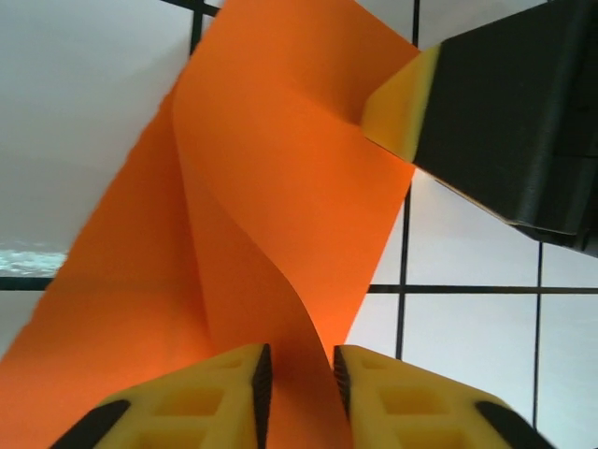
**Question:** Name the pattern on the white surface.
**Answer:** A grid of black lines

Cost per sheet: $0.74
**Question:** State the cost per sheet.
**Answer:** $0.74

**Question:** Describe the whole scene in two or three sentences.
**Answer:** A bent or folded orange sheet lies over a white surface marked with a grid of black lines. Two yellow and black gripper fingers reach in from the bottom edge, close to the sheet. A dark object with a yellow end comes in from the upper right and meets the sheet.

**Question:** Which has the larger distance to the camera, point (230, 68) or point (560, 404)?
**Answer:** point (560, 404)

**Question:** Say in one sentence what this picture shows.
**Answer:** It shows a curved orange sheet on a white, black-lined surface, with yellow and black gripper fingers below and a dark, yellow-ended object at the upper right.

